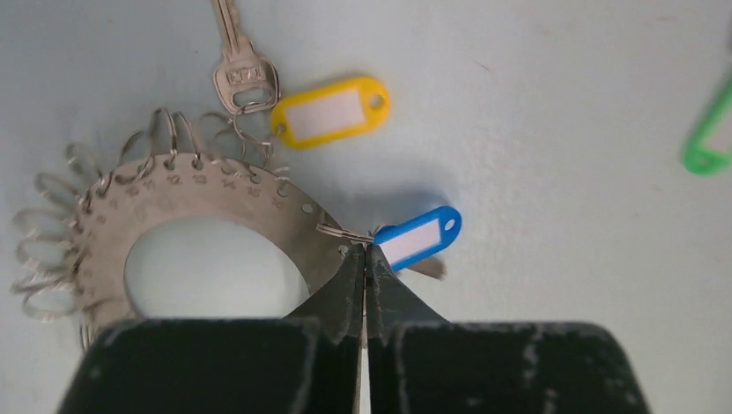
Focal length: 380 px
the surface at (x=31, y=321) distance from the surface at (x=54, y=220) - 2.4 inches
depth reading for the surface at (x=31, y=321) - 7.4 inches
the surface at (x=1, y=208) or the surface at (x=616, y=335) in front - the surface at (x=1, y=208)
